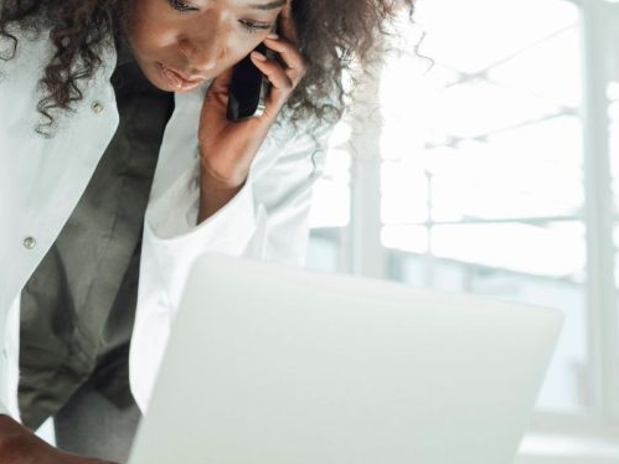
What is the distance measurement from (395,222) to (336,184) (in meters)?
0.30

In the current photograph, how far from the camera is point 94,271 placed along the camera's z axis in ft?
4.38

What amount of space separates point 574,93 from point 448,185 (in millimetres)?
745

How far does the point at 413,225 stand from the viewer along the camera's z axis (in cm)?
357

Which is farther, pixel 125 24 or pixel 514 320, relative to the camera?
pixel 125 24

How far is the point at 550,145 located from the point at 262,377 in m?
3.50

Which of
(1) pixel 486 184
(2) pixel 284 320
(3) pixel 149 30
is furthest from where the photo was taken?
(1) pixel 486 184

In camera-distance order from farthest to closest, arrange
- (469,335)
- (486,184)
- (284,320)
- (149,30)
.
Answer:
1. (486,184)
2. (149,30)
3. (469,335)
4. (284,320)

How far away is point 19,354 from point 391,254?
7.04 ft

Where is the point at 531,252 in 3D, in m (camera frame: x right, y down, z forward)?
(0.77, 0.07, 3.93)

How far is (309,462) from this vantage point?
0.69m

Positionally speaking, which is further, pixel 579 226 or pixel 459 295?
pixel 579 226

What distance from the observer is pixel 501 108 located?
3.87 m

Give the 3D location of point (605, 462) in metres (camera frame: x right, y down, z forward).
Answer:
(0.92, 0.72, 3.58)

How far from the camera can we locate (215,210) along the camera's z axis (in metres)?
1.34

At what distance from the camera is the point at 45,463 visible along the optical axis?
0.88 metres

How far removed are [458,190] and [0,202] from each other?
2.64m

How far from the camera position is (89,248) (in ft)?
4.38

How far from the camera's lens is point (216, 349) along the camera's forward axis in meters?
0.62

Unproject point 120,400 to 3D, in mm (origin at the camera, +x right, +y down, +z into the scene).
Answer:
(-242, 215, 1397)

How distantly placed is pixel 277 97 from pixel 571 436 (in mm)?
2771

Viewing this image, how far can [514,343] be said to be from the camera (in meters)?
0.79

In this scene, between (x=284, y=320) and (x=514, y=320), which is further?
(x=514, y=320)
